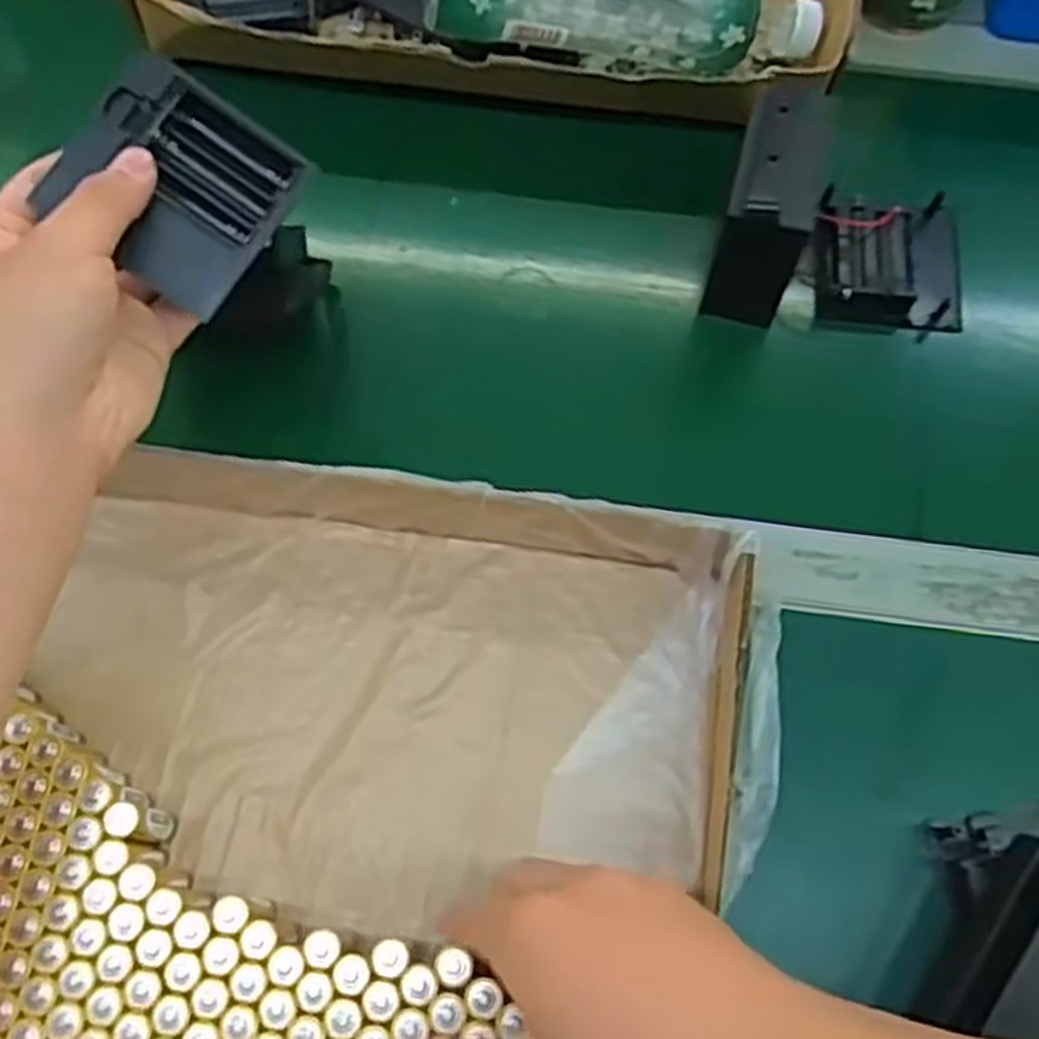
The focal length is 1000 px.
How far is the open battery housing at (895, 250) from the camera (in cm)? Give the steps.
Edge pixels: (812, 259), (959, 259)
Real size ≈ 7.9 cm
Size in the image = 959 - 812 = 147 px
Distance from the camera = focal length × real size / size in the image = 1000 × 7.9 / 147 = 53.7 cm
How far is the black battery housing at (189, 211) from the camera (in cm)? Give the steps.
Edge pixels: (81, 127), (318, 294)
Real size ≈ 11.5 cm
Size in the image = √((318 - 81)² + (294 - 127)²) = 290 px
Distance from the camera = focal length × real size / size in the image = 1000 × 11.5 / 290 = 39.7 cm
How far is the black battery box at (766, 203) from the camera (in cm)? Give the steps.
Edge pixels: (805, 79), (741, 323)
Real size ≈ 12.5 cm
Size in the image = √((805 - 741)² + (323 - 79)²) = 252 px
Distance from the camera = focal length × real size / size in the image = 1000 × 12.5 / 252 = 49.6 cm
